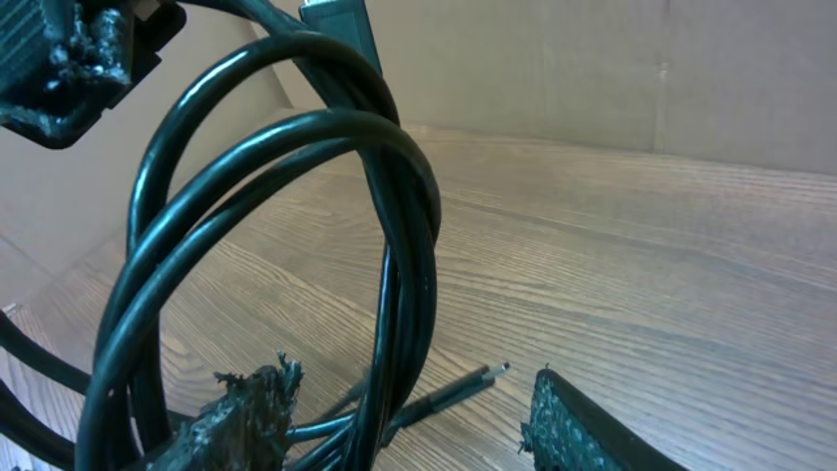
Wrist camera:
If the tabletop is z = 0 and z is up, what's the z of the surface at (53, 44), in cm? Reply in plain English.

Its height is 39.0 cm.

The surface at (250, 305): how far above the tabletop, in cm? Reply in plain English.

Its height is 0.0 cm.

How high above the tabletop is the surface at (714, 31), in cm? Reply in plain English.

Its height is 15.8 cm.

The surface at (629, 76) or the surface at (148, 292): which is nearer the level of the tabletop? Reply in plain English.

The surface at (629, 76) is lower.

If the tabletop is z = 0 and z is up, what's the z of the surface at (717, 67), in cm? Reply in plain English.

Its height is 11.9 cm.

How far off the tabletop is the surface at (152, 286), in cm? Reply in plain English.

Its height is 35.2 cm.

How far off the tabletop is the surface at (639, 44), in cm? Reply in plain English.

Its height is 14.6 cm.

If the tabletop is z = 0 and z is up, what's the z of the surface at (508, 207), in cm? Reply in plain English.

Its height is 0.0 cm.

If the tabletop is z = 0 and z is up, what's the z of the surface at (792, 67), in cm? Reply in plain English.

It's 12.0 cm up.

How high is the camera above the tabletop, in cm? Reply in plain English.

It's 39.7 cm up.

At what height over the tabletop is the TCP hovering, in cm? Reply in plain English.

I'd estimate 31.0 cm.

